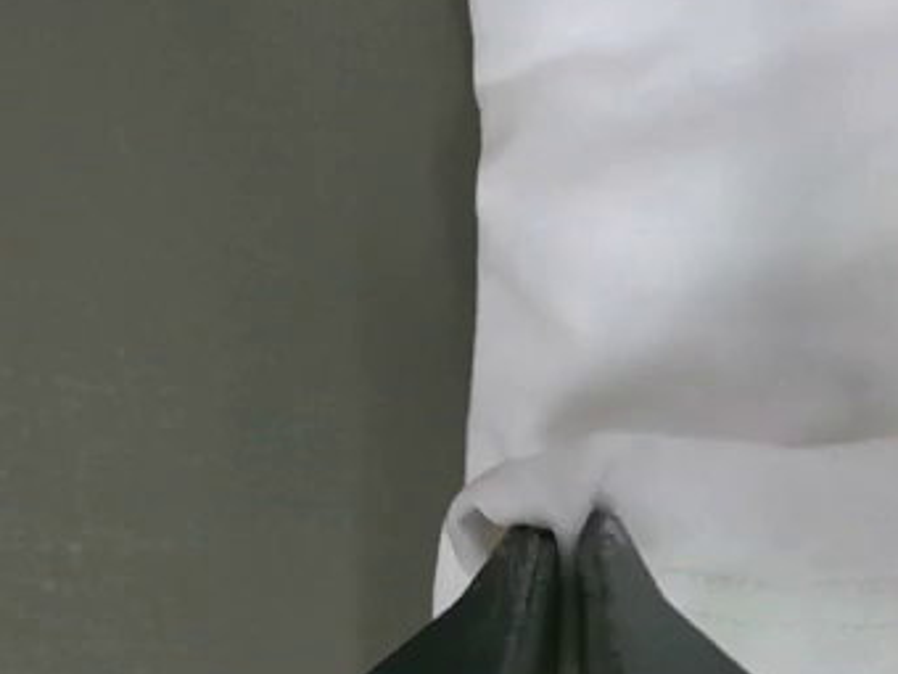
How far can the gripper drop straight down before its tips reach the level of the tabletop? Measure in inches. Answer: 2.2
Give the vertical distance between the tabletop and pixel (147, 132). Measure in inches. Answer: 0.0
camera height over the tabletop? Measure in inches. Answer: 7.8
